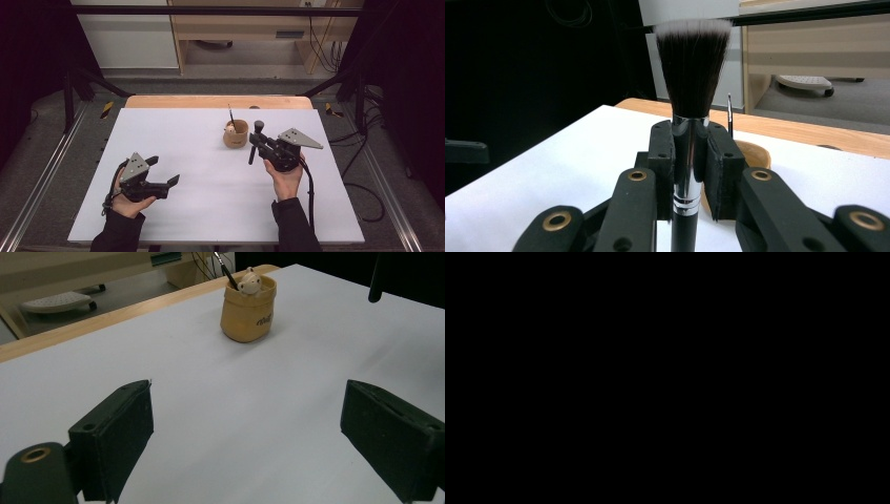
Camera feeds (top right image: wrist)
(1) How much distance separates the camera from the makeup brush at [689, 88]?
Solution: ~0.079 m
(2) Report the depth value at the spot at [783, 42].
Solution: ~1.240 m
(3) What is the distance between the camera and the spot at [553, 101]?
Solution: ~1.358 m
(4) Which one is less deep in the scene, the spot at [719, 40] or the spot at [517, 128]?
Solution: the spot at [719, 40]
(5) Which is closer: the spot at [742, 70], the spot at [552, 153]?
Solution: the spot at [552, 153]
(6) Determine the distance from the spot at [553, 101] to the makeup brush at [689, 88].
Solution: ~1.457 m
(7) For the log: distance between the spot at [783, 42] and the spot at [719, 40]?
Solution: ~1.394 m
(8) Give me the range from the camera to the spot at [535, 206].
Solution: ~0.360 m
